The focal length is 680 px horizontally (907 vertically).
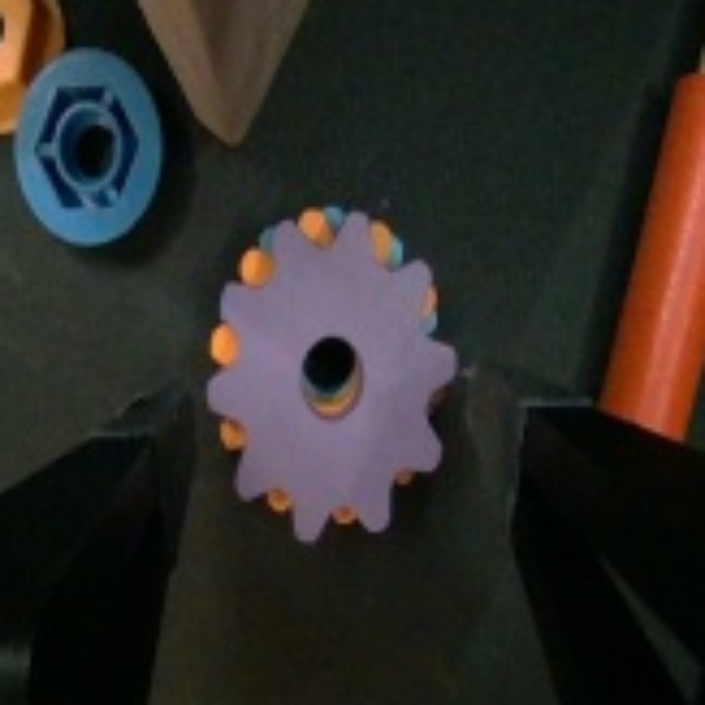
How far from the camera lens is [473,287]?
0.175 metres

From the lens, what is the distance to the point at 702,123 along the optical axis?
161 millimetres

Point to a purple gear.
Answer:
(330, 374)

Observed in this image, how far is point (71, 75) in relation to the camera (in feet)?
0.488

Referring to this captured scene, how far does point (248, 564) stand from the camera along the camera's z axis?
6.87 inches

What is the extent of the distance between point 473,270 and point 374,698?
87 mm

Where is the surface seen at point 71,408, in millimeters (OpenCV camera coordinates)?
(-70, 11, 165)

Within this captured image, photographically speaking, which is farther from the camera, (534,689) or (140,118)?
(534,689)

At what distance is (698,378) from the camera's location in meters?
0.168

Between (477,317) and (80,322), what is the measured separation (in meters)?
0.100

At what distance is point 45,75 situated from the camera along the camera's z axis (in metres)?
0.148

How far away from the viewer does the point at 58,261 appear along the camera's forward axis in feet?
0.536

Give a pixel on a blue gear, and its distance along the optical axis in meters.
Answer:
[84,149], 0.159 meters

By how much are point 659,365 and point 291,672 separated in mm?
107

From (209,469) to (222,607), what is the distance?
27 millimetres

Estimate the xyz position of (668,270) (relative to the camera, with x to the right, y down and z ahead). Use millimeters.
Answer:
(74, -15, 165)

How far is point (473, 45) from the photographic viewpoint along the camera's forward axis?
17.2 cm
